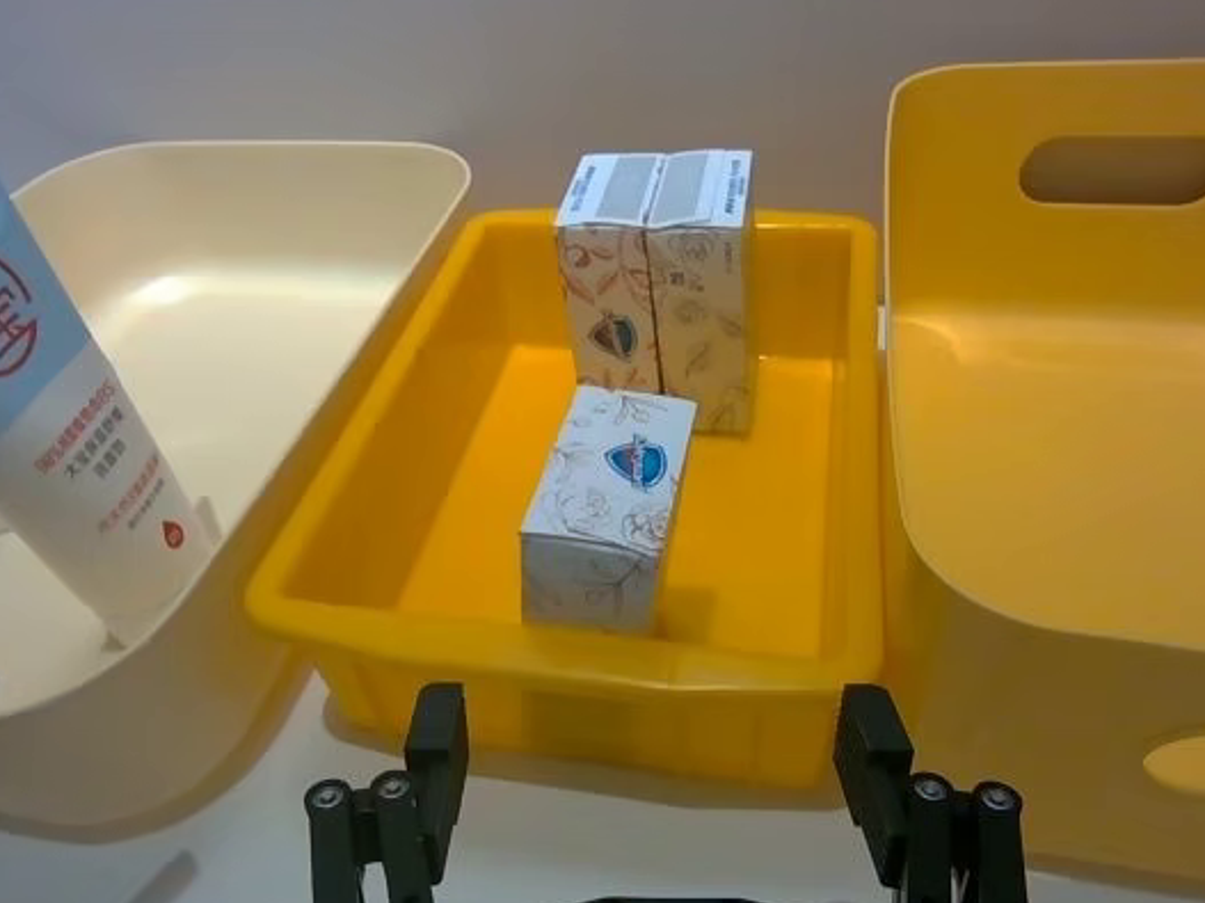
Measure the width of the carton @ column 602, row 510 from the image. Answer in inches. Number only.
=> 1.4
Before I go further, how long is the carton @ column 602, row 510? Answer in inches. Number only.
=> 2.6
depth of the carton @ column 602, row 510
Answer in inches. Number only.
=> 8.8
